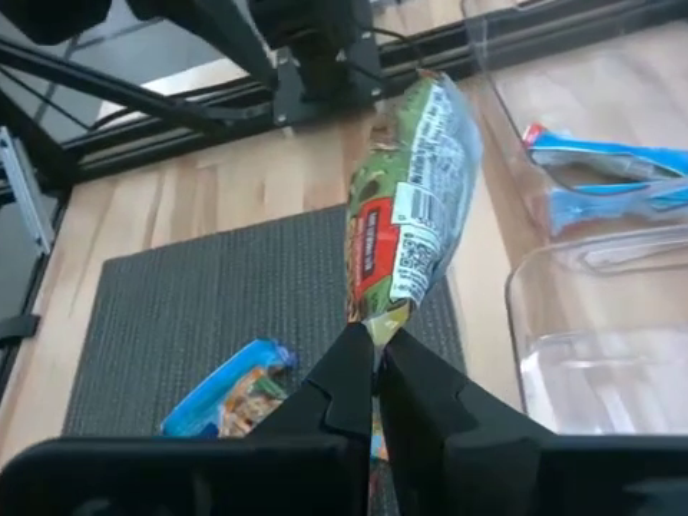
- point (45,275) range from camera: 0.52 m
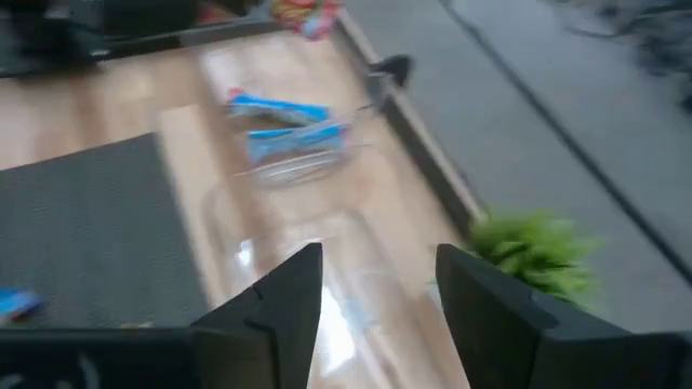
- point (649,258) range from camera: 1.56 m
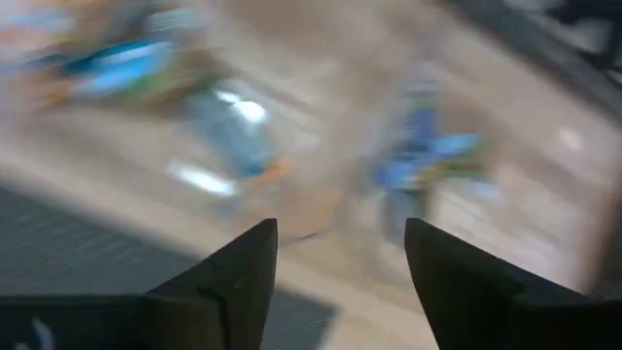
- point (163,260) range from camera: 0.22 m
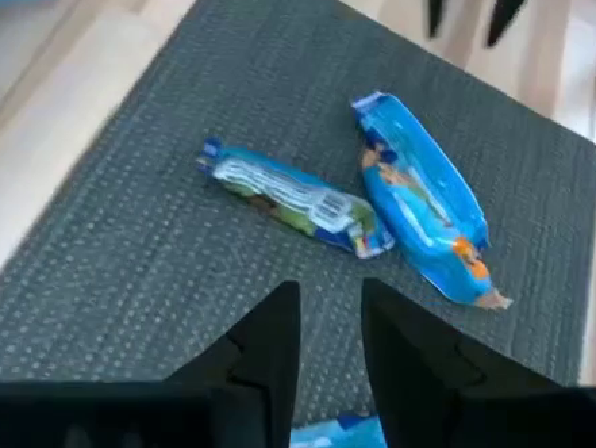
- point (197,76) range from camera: 0.30 m
